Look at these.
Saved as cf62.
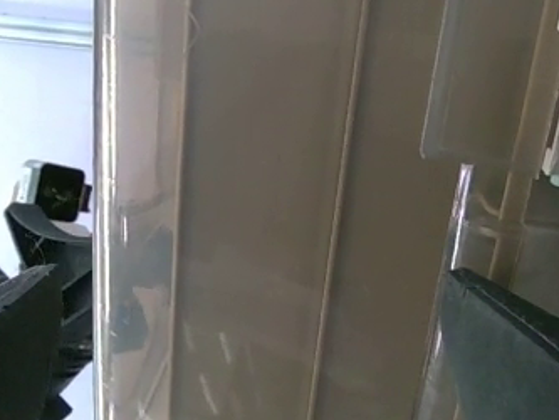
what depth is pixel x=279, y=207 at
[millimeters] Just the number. 158
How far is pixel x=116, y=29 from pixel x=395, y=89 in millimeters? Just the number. 65
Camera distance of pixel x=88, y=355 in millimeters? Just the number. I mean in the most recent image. 459
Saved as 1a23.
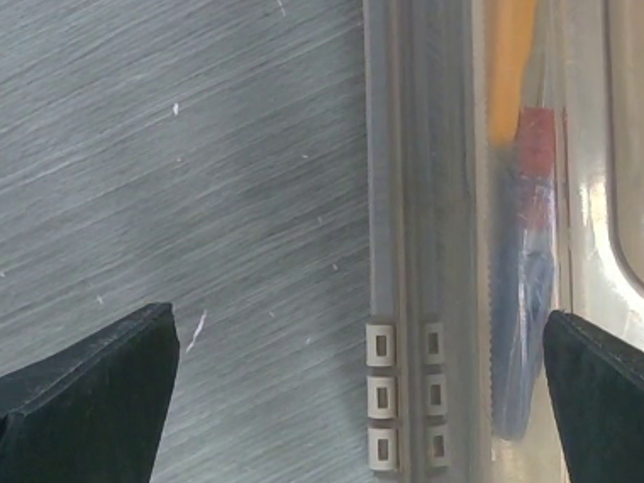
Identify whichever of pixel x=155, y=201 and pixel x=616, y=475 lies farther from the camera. pixel x=155, y=201
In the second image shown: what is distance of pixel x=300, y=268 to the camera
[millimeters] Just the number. 365
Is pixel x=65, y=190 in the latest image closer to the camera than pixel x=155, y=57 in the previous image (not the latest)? No.
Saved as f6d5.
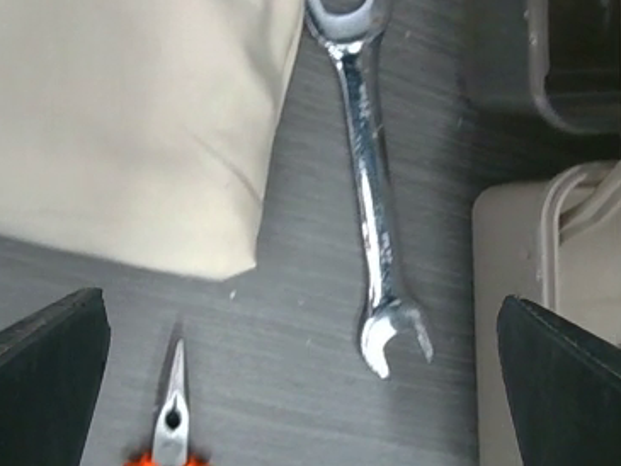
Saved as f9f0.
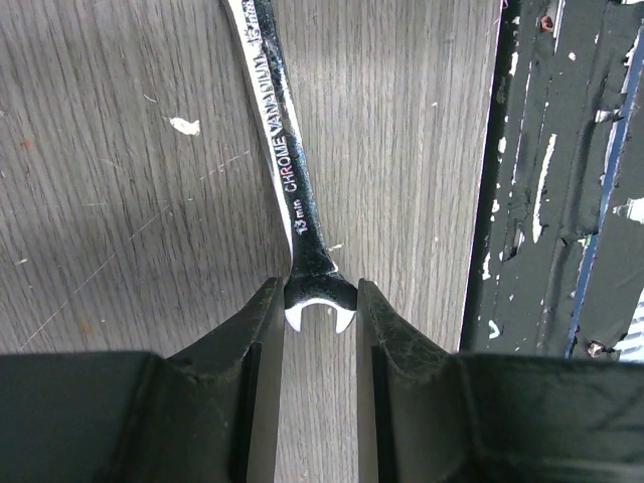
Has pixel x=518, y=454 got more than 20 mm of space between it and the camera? Yes.
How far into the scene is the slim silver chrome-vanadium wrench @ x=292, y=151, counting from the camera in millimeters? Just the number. 132
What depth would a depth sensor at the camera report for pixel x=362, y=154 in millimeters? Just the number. 148
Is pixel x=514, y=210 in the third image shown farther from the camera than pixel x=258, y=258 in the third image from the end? No.
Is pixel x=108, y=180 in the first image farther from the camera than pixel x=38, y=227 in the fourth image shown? Yes.
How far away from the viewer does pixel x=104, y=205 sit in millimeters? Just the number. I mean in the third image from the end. 373
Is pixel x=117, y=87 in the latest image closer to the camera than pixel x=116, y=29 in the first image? Yes.
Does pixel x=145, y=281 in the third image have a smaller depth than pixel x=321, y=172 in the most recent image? No.
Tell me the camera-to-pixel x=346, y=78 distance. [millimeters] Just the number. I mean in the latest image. 136
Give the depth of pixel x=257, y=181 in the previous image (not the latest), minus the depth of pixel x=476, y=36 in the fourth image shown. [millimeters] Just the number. 180
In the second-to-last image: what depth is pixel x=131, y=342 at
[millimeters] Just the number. 348
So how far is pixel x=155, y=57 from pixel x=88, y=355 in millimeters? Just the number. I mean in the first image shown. 353
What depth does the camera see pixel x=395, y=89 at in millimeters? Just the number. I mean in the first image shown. 143
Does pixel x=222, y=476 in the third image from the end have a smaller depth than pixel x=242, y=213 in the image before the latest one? No.
